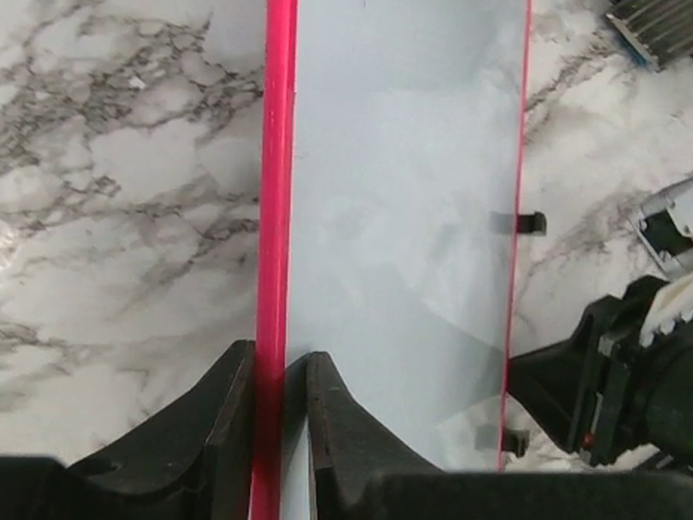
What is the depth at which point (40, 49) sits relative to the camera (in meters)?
0.292

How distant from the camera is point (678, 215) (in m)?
0.281

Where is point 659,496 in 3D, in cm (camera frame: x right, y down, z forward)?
(1.9, 1.4, 3.5)

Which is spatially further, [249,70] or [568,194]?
[568,194]

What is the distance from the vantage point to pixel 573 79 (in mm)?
443

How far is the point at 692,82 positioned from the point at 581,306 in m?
0.207

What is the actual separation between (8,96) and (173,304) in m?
0.137

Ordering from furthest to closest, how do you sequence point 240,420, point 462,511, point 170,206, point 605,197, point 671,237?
point 605,197, point 170,206, point 671,237, point 240,420, point 462,511

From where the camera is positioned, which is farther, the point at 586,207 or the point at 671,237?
the point at 586,207

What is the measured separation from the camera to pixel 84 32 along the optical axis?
0.987 feet

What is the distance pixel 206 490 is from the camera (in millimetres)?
69

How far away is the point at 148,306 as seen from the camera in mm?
319

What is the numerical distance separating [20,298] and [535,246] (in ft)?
1.116

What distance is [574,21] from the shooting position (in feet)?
1.449

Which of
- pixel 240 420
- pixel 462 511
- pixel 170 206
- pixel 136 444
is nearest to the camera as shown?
pixel 462 511

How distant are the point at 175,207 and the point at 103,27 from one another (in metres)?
0.101

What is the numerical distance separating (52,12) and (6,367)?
0.185 meters

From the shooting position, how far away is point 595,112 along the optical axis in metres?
0.454

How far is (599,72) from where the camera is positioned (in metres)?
0.454

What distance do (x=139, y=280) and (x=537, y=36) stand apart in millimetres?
320

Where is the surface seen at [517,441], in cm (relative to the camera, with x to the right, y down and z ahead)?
(12.5, 13.3, 42.8)

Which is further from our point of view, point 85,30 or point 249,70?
point 249,70

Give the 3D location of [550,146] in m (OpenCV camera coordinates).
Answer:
(0.147, -0.081, 0.437)
